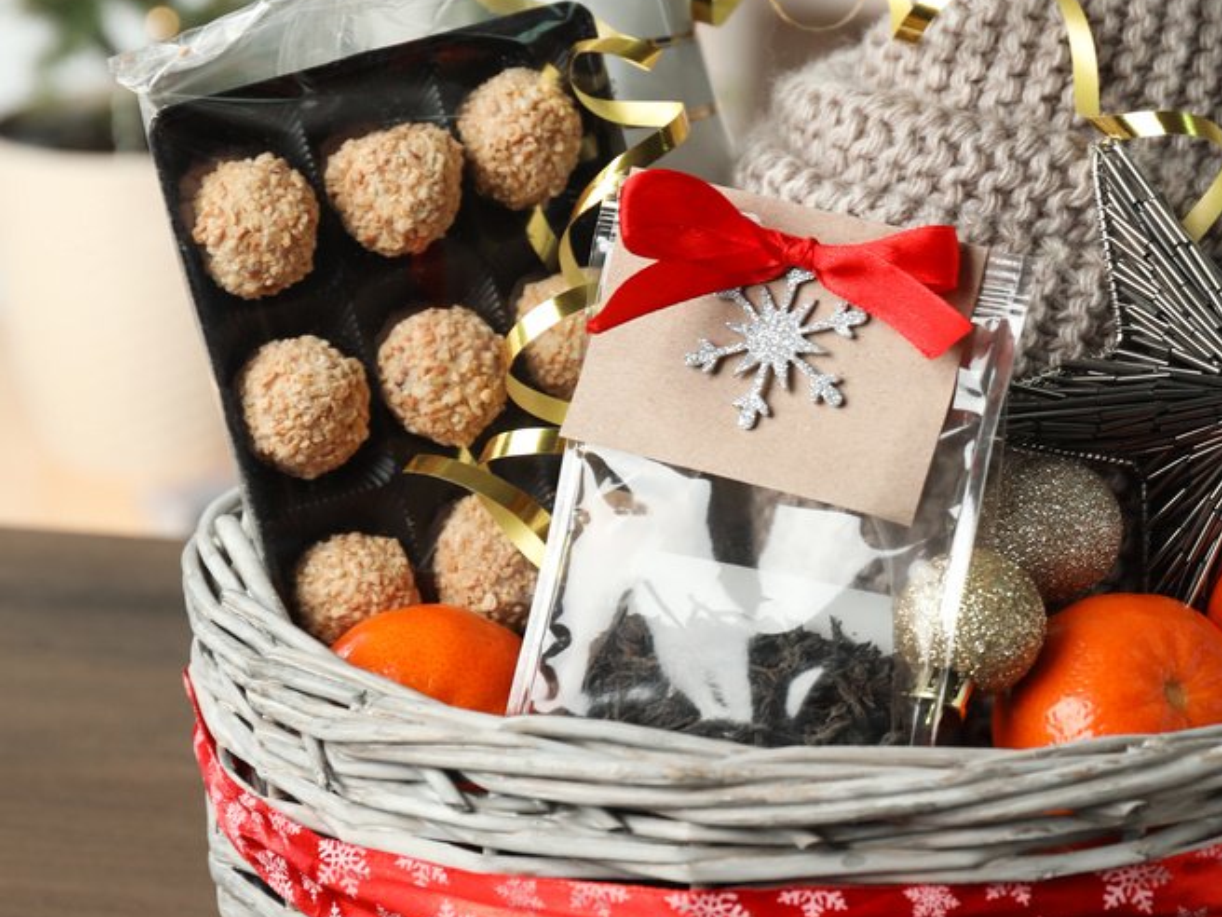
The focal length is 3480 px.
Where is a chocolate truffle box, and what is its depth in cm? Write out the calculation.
Position in the image: (371, 263)
Endpoints: (276, 580), (442, 34)
Size in the image = sqrt((442 - 276)^2 + (580 - 34)^2) = 571 px
True size ≈ 14.4 cm
Depth = focal length * true size / size in the image = 3480 * 14.4 / 571 = 87.8 cm
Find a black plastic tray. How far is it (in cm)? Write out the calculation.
Position in the image: (362, 274)
Endpoints: (285, 589), (416, 38)
Size in the image = sqrt((416 - 285)^2 + (589 - 38)^2) = 566 px
True size ≈ 14.4 cm
Depth = focal length * true size / size in the image = 3480 * 14.4 / 566 = 88.5 cm
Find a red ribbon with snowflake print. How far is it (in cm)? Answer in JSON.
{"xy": [876, 916], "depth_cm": 72.9}
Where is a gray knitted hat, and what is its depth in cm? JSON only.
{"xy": [1034, 157], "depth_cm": 87.8}
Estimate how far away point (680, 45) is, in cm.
98.0
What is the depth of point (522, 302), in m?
0.897
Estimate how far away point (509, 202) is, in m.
0.896
